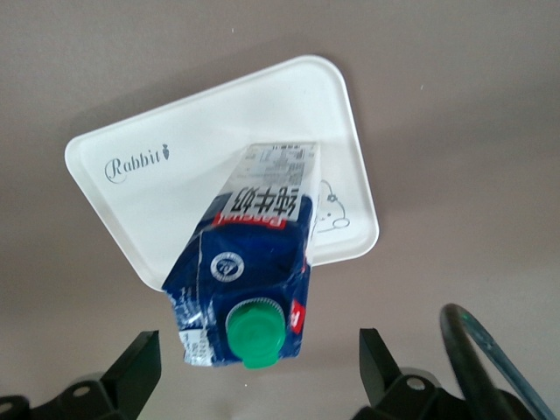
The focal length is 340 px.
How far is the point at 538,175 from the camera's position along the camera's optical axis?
1.066ft

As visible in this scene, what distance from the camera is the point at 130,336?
1.641 feet

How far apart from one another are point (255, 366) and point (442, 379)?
1.385ft

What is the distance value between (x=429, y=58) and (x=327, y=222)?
0.182m

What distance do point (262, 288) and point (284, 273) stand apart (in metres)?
0.014

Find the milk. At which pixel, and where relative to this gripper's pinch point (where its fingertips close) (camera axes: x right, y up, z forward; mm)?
(254,262), offset (-4, 32, 20)

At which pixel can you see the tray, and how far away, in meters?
[210,131], 0.332 meters

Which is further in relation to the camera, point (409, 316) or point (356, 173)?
point (409, 316)

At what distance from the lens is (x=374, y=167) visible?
1.111 ft

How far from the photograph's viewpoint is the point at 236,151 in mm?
339

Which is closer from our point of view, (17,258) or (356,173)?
(356,173)

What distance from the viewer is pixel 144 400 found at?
0.426ft

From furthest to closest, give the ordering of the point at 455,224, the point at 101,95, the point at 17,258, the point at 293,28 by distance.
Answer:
the point at 17,258, the point at 455,224, the point at 101,95, the point at 293,28

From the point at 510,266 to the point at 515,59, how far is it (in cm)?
22.2

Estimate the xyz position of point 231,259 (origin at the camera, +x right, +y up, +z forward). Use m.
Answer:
(-0.028, -0.026, 0.185)

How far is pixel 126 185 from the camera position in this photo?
0.370 m

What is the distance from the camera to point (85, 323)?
19.69 inches

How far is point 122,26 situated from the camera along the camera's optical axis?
0.299 m

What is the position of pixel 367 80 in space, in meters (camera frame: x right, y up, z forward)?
(0.076, 0.116, 0.300)
